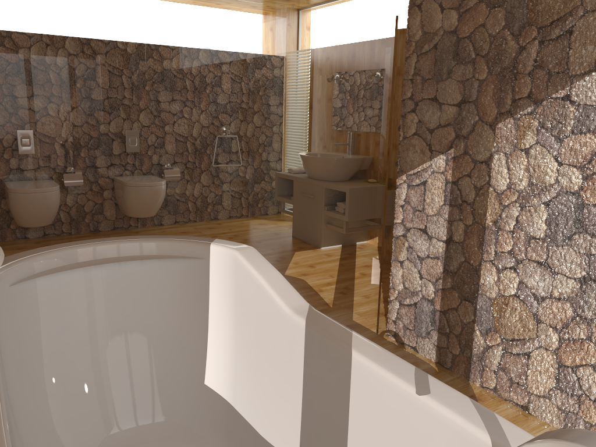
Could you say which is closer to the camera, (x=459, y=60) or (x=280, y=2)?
(x=459, y=60)

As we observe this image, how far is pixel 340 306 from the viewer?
312 cm

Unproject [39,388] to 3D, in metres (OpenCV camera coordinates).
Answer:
(-0.78, 0.50, 1.56)

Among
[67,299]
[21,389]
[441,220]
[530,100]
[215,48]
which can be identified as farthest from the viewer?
[215,48]

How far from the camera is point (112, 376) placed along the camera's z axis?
1.76m

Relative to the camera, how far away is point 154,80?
479 cm

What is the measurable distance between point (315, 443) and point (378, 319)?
1422mm

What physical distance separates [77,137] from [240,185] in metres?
1.67

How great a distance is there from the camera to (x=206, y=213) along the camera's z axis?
17.5 ft

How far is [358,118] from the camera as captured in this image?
460 centimetres

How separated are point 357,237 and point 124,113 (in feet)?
7.85

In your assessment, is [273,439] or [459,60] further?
[459,60]

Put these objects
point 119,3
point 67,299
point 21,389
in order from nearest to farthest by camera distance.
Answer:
point 21,389, point 67,299, point 119,3

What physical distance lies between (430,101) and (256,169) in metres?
3.44

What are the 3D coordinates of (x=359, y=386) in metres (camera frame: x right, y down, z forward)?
(0.14, 0.38, 1.20)

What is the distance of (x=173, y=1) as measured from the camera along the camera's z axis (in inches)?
187

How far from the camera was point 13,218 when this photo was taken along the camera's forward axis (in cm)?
437

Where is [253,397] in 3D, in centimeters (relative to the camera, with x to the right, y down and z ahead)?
(-14, 55, 161)

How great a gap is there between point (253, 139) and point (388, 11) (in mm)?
2605

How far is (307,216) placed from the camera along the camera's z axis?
4.55 m

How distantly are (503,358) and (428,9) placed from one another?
151 cm

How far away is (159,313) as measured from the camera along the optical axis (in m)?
1.83

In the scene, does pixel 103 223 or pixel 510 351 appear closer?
pixel 510 351
